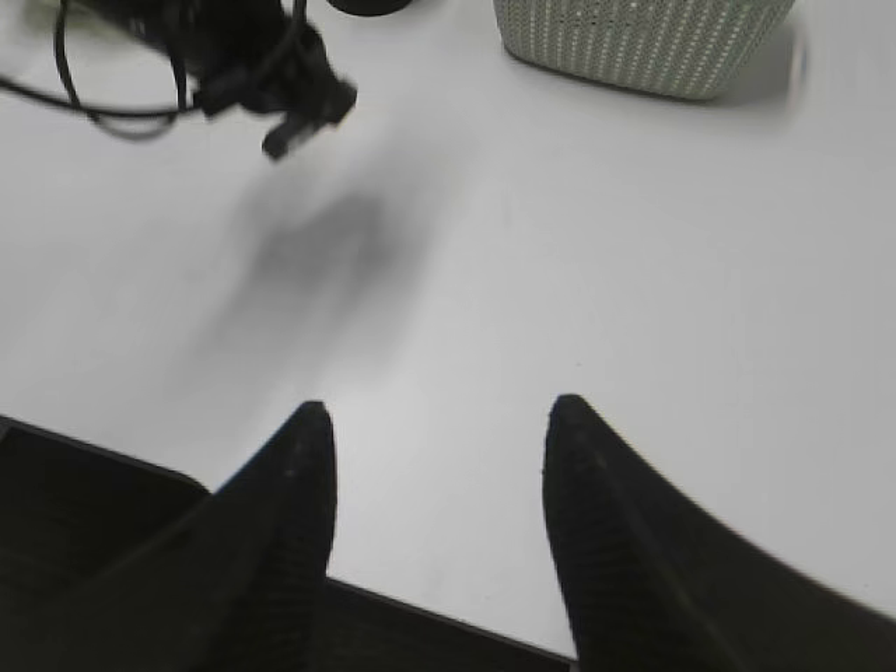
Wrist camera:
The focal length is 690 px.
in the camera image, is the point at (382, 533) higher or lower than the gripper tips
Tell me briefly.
In the camera image, the point at (382, 533) appears lower than the gripper tips.
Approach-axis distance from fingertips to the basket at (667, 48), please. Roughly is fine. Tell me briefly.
0.35 m from the fingertips.
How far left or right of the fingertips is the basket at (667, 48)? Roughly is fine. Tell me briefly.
Around 0.14 m right.
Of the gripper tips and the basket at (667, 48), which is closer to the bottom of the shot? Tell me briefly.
The gripper tips are closer to the bottom edge than the basket at (667, 48).
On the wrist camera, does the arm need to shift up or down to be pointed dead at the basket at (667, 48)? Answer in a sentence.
I'd say up.
